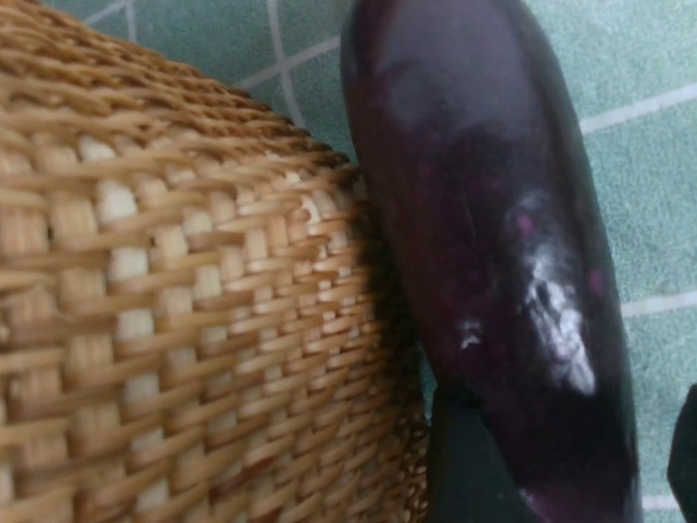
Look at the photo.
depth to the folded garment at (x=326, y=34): Not in view
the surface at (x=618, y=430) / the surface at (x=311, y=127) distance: 105 mm
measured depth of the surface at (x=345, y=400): 121 mm
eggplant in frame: Yes
